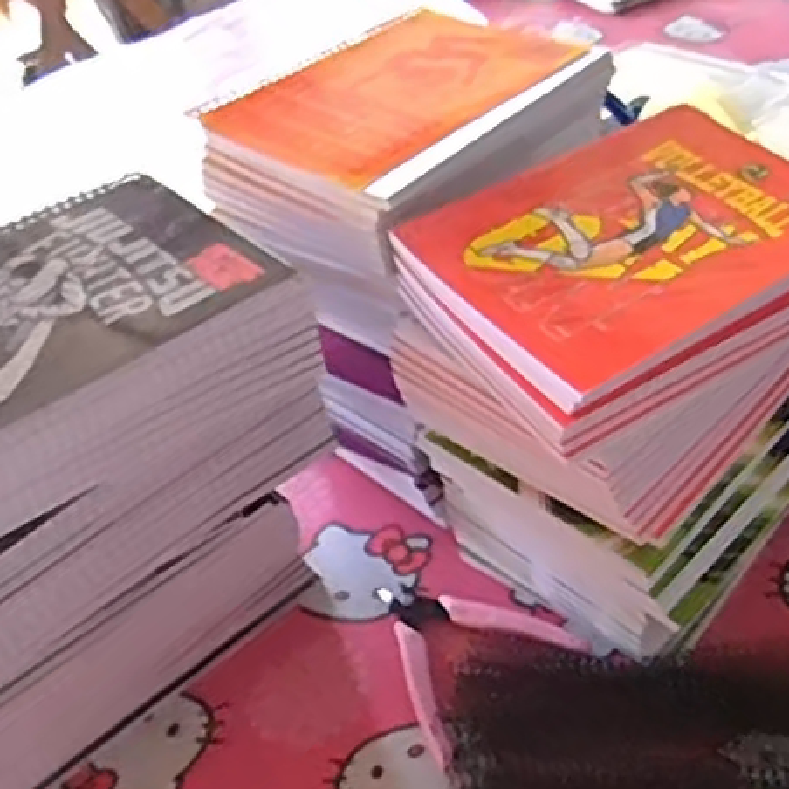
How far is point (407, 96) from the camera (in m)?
0.597
